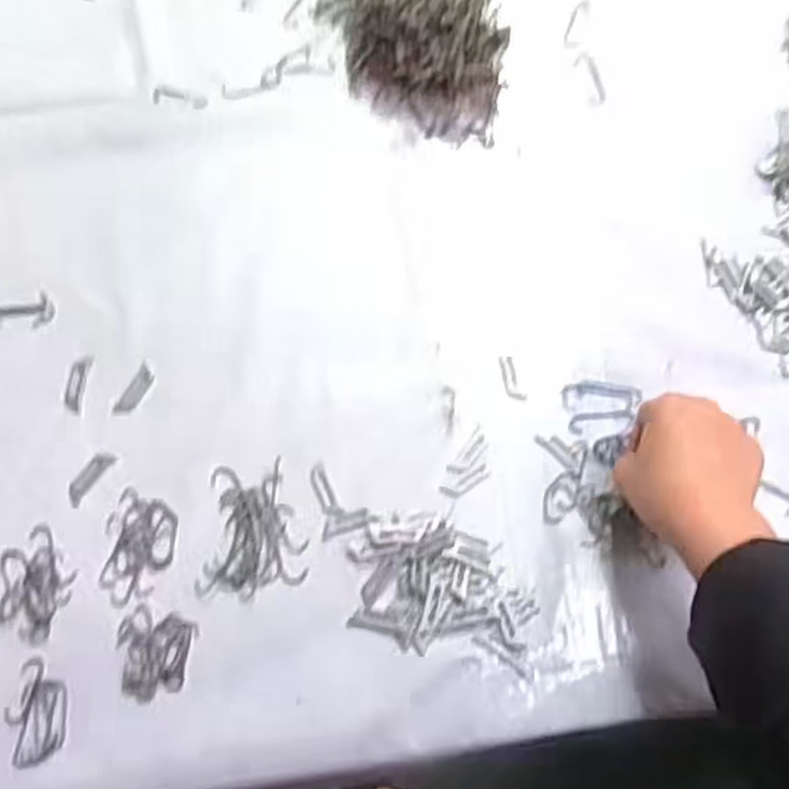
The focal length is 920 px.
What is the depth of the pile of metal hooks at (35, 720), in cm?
52.1
